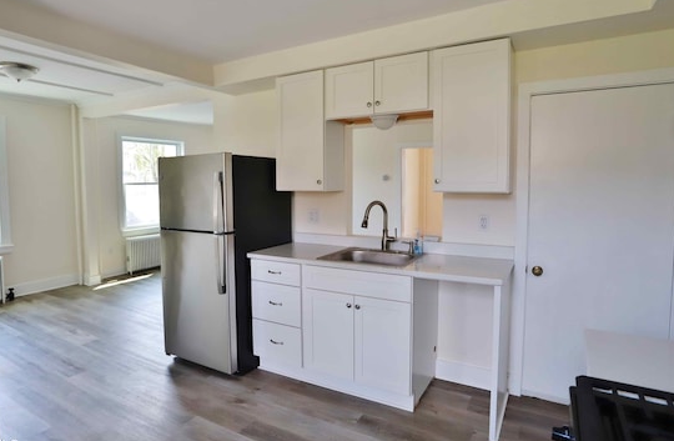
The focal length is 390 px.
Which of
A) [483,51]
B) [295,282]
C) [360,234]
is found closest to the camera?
[483,51]

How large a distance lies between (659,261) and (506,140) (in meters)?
1.09

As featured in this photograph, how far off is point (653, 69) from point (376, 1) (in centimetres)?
159

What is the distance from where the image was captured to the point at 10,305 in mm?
4528

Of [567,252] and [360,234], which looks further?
[360,234]

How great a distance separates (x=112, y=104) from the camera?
4781 mm

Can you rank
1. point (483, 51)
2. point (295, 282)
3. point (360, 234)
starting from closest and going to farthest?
1. point (483, 51)
2. point (295, 282)
3. point (360, 234)

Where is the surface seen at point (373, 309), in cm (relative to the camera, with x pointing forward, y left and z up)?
(248, -23, -55)

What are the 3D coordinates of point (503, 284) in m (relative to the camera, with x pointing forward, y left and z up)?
(2.17, -0.90, -0.34)

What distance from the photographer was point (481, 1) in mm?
2223

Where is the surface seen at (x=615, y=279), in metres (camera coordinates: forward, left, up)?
(2.41, -1.66, -0.35)

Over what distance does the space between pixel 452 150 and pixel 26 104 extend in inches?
203

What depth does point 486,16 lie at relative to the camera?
7.49 feet

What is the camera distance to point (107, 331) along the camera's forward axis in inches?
148

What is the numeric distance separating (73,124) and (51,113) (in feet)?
0.87

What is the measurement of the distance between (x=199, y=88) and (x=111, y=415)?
2.71m

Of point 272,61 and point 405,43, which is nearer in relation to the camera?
point 405,43

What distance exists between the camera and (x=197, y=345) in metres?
3.03

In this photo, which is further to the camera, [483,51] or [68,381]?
[68,381]

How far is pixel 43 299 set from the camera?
474 cm

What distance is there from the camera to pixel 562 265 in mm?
2529

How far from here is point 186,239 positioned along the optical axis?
299cm

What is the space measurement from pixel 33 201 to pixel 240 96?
3.34 m
